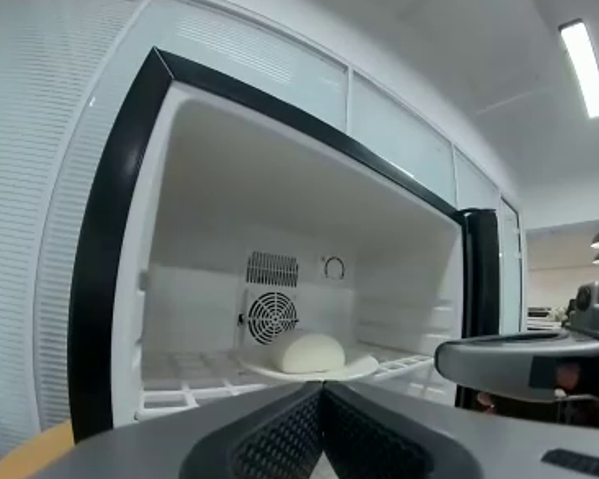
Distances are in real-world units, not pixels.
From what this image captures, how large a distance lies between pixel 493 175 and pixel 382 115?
70.77 inches

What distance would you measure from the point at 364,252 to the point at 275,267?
6.78 inches

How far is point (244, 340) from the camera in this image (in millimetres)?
320

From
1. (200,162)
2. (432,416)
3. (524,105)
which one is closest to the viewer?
(432,416)

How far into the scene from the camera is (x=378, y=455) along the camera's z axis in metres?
0.06

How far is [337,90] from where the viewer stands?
3.890 ft

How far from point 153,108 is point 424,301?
36.8 centimetres

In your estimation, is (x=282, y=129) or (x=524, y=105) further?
(x=524, y=105)

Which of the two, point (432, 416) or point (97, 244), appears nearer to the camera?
point (432, 416)

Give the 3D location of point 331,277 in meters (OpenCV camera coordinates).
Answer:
(0.055, 0.065, 0.422)

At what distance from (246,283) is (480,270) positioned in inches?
12.74

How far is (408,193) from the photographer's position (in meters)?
0.24

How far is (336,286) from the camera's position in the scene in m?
0.42

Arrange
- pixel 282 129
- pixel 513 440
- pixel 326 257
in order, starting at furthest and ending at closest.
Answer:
pixel 326 257, pixel 282 129, pixel 513 440

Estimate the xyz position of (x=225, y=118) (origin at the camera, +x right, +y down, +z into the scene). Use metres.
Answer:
(-0.047, -0.076, 0.146)

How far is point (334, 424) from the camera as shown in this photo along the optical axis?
85mm

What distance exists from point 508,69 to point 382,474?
3.30m

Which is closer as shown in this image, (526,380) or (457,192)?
(526,380)

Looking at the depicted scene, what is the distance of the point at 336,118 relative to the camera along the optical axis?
1134 mm

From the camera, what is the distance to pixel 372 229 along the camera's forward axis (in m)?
0.34

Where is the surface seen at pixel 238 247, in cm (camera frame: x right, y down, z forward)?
(-8.6, 1.1, 34.1)

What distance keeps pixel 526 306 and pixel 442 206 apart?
3.61 metres

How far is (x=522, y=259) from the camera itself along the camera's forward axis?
251.4 centimetres
